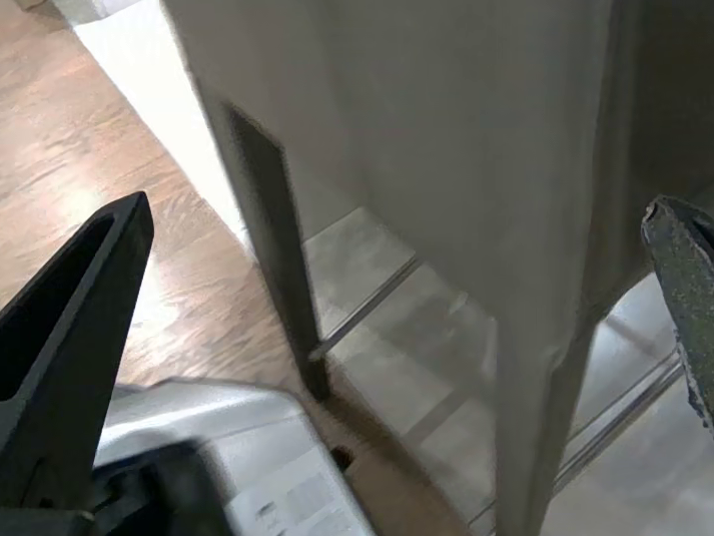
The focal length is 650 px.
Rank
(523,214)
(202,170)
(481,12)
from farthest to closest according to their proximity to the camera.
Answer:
(202,170), (523,214), (481,12)

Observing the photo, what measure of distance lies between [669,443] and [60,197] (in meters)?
1.047

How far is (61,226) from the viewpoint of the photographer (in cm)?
112.9

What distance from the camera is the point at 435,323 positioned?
890mm

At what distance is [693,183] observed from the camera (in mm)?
287

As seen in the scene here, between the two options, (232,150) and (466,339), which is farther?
(466,339)

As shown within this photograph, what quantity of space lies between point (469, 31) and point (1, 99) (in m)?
1.469

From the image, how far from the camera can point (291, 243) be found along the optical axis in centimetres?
66.7

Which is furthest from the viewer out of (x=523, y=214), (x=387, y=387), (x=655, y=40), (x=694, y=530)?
(x=387, y=387)

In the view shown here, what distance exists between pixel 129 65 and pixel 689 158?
1.328m

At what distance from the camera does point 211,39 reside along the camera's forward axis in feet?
1.366

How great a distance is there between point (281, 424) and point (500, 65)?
0.464 metres

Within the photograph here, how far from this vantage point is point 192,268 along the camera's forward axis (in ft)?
3.326

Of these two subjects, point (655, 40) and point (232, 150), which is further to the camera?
point (232, 150)

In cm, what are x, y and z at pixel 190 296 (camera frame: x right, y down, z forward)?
(-25.5, 4.1, 98.3)

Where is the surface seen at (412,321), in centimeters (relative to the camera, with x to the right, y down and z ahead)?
(7.6, 7.2, 89.7)

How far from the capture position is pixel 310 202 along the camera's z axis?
1.035 meters

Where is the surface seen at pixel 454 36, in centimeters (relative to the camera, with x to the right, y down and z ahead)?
(3.3, -7.9, 21.5)

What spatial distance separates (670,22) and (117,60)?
130.9 centimetres

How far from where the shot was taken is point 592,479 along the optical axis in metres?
0.745

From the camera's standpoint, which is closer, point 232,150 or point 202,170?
point 232,150

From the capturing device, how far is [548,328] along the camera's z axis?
0.293 m

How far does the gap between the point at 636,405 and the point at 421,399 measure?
0.261m
